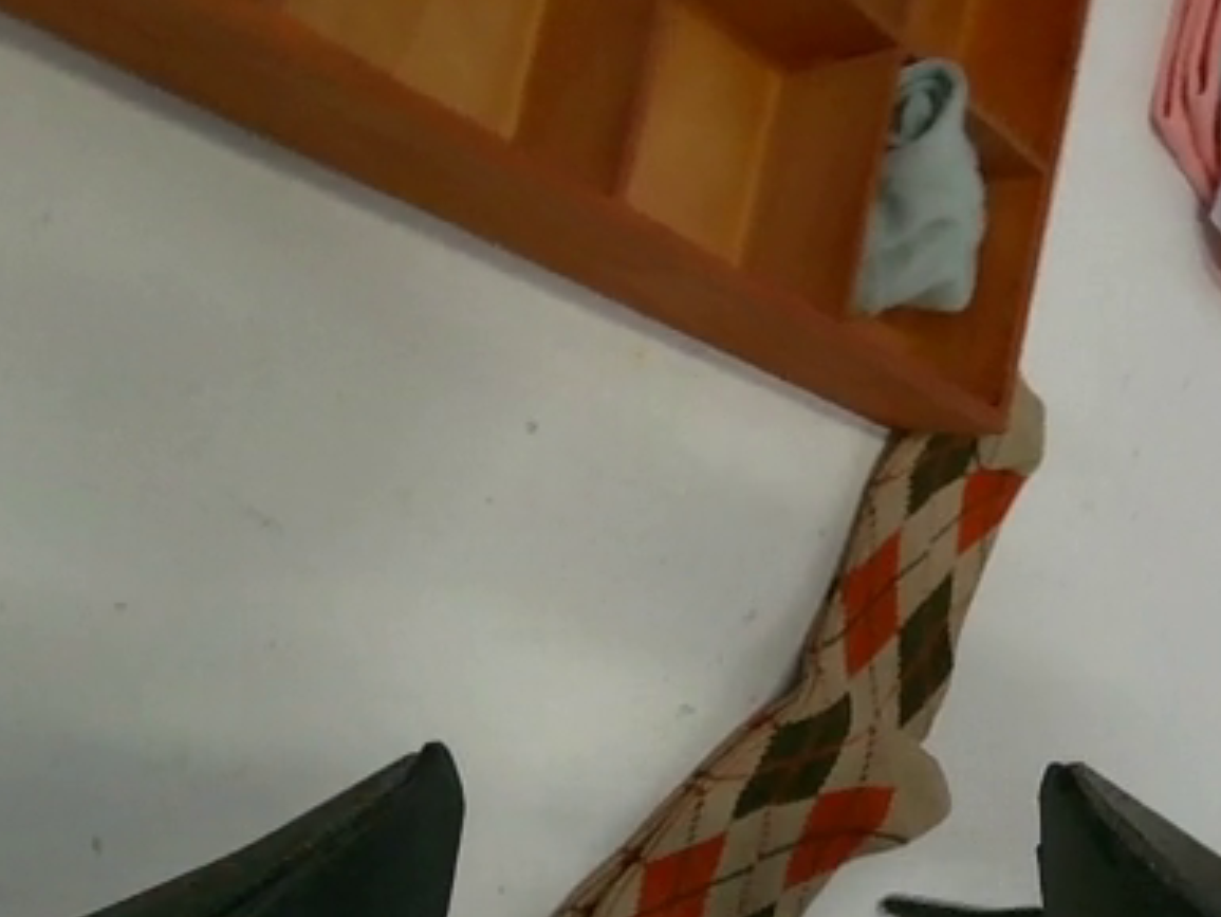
The orange tray at (359, 134) lies at a distance from the grey sock at (924, 185) of about 161mm.
Physically, the grey sock at (924, 185) is about 71mm in length.
Between the grey sock at (924, 185) and the tan sock at (800, 788), the greater distance from the camera belongs to the tan sock.
